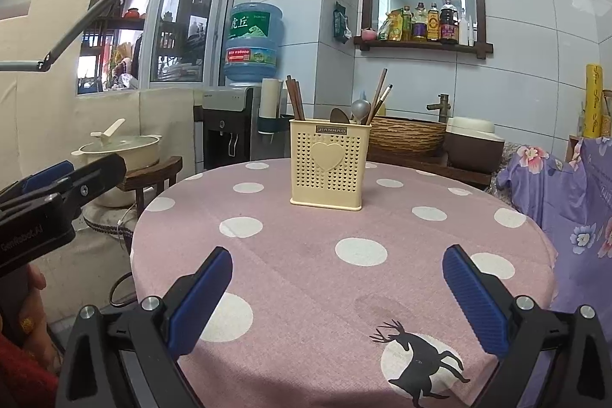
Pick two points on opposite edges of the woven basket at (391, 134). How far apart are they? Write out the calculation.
Physical size ≈ 13.4 cm
Opposite edges: (405, 152), (409, 119)
Size in pixels = √((409 - 405)² + (152 - 119)²) = 33 px
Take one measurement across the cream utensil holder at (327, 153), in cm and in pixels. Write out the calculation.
Physical size ≈ 13.3 cm
Opposite edges: (291, 160), (364, 168)
Size in pixels = √((364 - 291)² + (168 - 160)²) = 73 px
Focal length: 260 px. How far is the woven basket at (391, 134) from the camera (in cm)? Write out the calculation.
Distance from the camera = focal length × physical size / size in pixels = 260 × 13.4 / 33 = 105.6 cm
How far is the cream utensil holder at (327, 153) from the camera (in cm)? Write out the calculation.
Distance from the camera = focal length × physical size / size in pixels = 260 × 13.3 / 73 = 47.4 cm
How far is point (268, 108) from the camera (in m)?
1.052
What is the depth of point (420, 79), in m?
1.322
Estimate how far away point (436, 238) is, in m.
0.381
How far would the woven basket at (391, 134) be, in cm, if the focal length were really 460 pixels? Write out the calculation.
Distance from the camera = focal length × physical size / size in pixels = 460 × 13.4 / 33 = 186.8 cm
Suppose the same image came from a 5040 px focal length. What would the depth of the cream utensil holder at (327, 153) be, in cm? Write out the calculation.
Distance from the camera = focal length × physical size / size in pixels = 5040 × 13.3 / 73 = 918.2 cm
